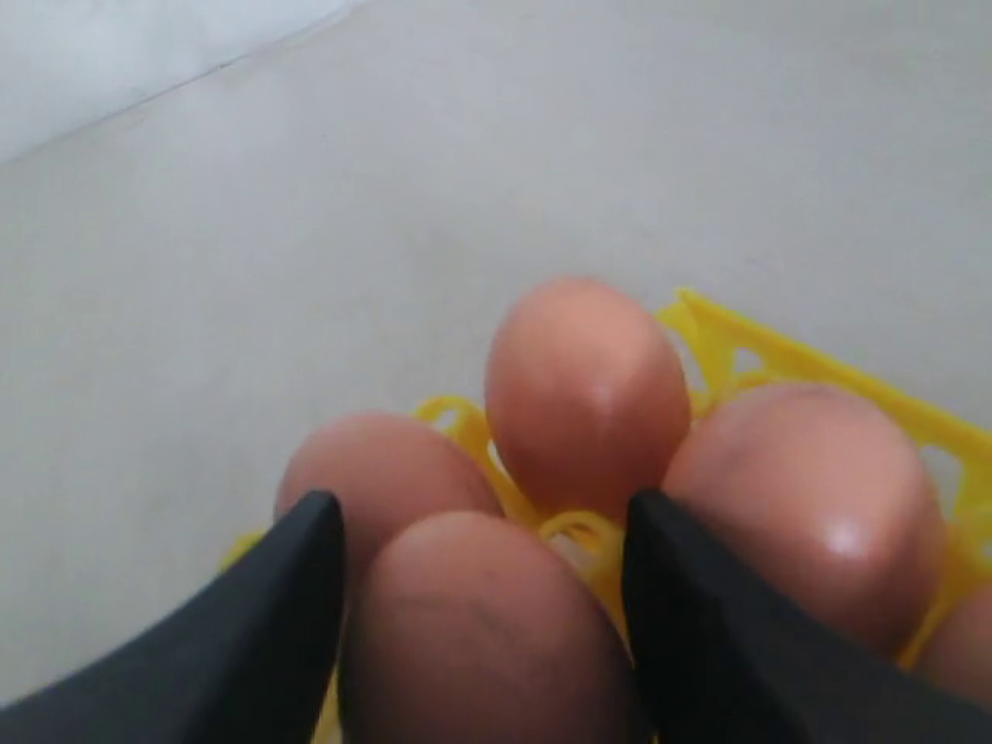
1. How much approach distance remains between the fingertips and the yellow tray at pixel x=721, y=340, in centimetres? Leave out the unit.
12.0
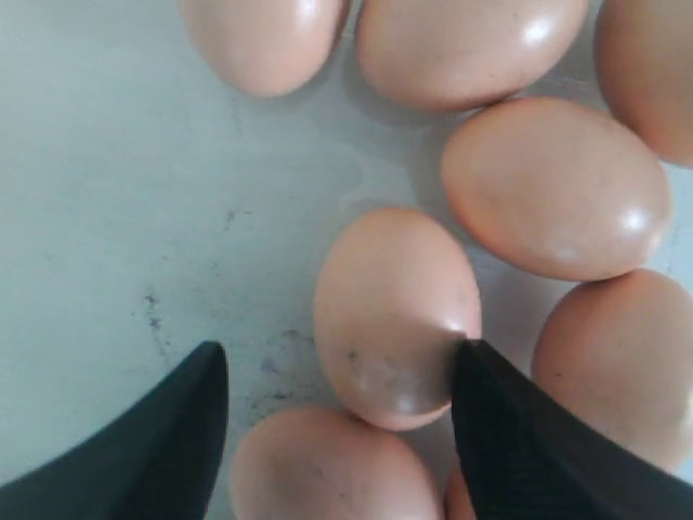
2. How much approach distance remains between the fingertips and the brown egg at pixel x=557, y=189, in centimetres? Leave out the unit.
1.7
